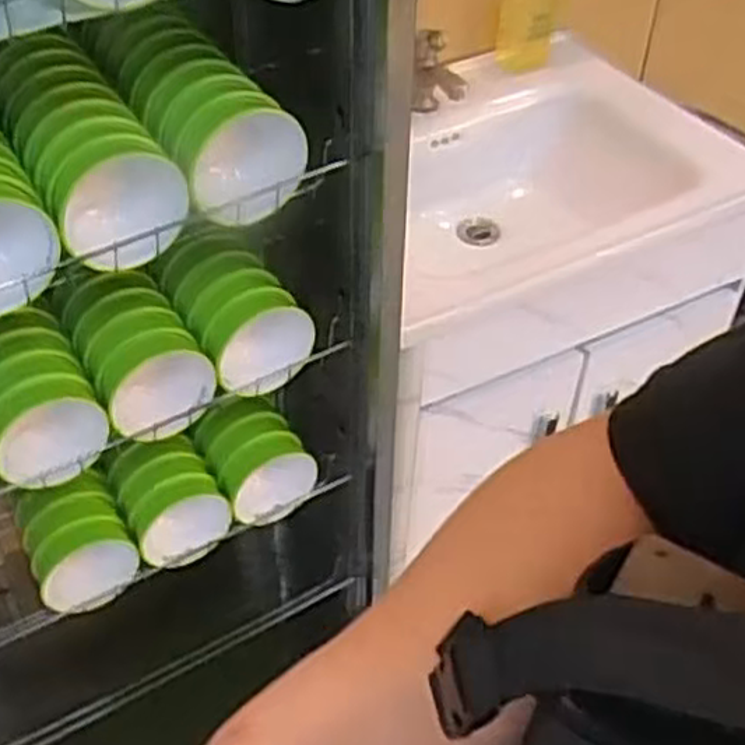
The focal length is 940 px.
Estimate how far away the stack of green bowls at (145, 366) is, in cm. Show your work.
Edge pixels: (84, 271), (166, 438)
Physical span ~ 18.7 cm
Span in the image = sqrt((166 - 84)**2 + (438 - 271)**2) = 186 px
Depth = focal length * physical span / span in the image = 940 * 18.7 / 186 = 94.5 cm
